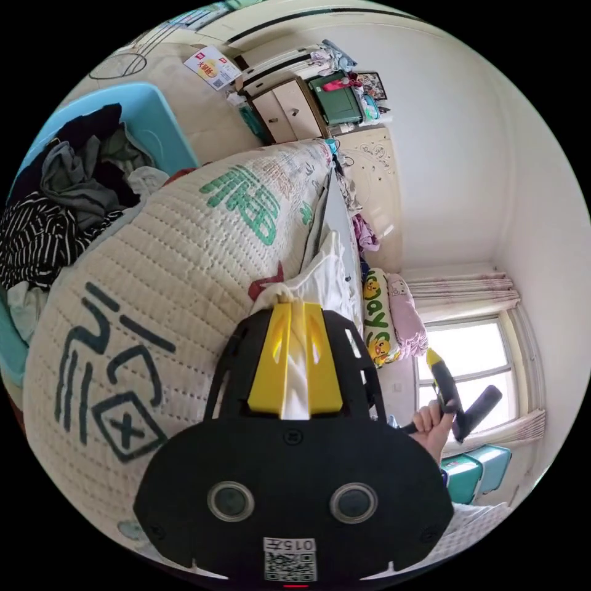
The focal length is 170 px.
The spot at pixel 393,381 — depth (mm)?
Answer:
1372
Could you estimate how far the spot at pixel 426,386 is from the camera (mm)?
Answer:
1317
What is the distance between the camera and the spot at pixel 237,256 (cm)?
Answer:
11
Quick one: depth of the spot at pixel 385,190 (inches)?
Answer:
52
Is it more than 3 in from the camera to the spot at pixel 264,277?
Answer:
yes
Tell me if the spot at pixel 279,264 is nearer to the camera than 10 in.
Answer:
yes
